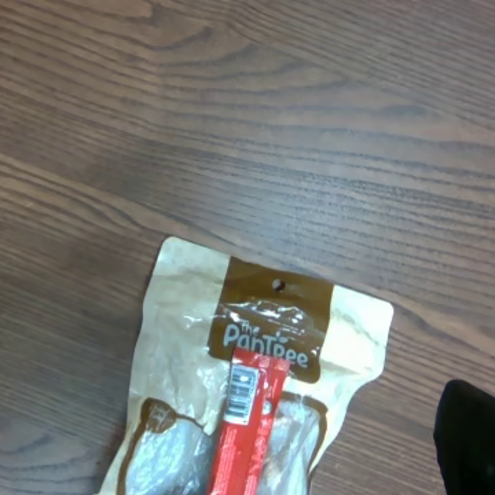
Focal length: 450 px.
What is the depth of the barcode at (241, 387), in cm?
25.3
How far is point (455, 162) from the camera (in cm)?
28.6
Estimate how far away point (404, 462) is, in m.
0.292
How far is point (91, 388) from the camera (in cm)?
29.1
